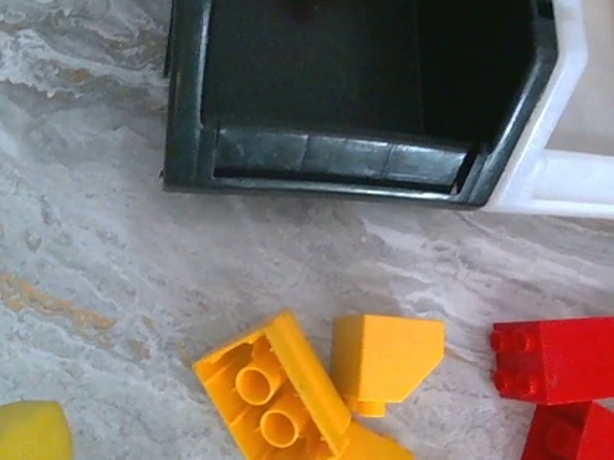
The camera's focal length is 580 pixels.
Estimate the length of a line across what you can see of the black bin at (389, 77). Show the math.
True span ≈ 12.1 cm
Opposite edges: (170, 23), (556, 36)
Span in the image = sqrt((556 - 170)^2 + (36 - 23)^2) = 386 px
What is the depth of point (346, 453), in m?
0.195
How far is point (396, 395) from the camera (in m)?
0.196
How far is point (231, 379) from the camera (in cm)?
19.8
